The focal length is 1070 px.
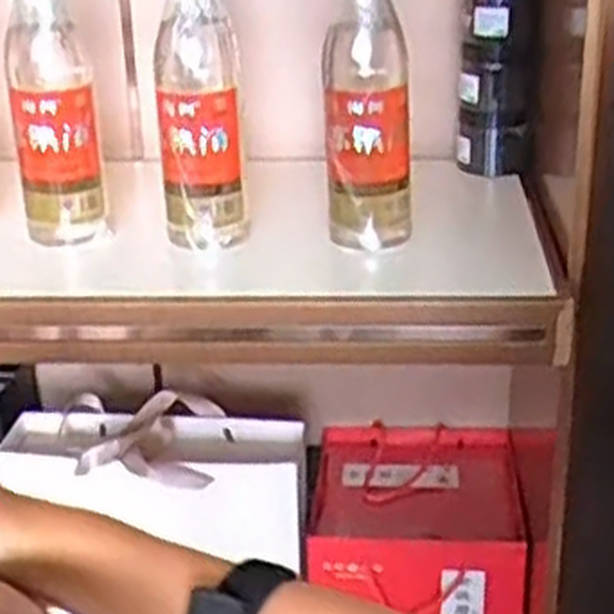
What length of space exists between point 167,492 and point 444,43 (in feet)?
1.628

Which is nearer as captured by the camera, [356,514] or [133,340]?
[133,340]

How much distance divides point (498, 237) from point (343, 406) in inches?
14.15

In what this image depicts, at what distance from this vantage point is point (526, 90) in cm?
102.4

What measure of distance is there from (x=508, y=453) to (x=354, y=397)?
0.188m

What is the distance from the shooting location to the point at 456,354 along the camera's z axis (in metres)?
0.800

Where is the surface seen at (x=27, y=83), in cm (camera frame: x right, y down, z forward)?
(-21.3, -17.1, 82.2)

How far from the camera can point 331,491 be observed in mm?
1129

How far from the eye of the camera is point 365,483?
1.156 metres

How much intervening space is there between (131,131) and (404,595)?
1.768 feet

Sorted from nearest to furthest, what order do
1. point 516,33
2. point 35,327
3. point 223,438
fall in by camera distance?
point 35,327, point 516,33, point 223,438

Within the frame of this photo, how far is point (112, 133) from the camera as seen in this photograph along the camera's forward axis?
1100mm

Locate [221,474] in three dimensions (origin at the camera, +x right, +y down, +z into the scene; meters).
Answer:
(-0.079, 0.157, 1.013)

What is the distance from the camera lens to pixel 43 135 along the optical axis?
0.842 m

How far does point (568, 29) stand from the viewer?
0.918 metres

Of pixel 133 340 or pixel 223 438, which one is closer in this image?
pixel 133 340

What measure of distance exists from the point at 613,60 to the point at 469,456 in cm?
59.7

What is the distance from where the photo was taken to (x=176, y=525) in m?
1.019

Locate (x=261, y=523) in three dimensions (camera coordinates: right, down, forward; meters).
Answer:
(-0.043, 0.204, 1.019)

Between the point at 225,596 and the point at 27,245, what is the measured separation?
1.821ft

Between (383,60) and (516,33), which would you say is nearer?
(383,60)

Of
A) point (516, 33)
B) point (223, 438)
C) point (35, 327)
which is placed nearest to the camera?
point (35, 327)

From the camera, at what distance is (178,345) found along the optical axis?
0.801 meters
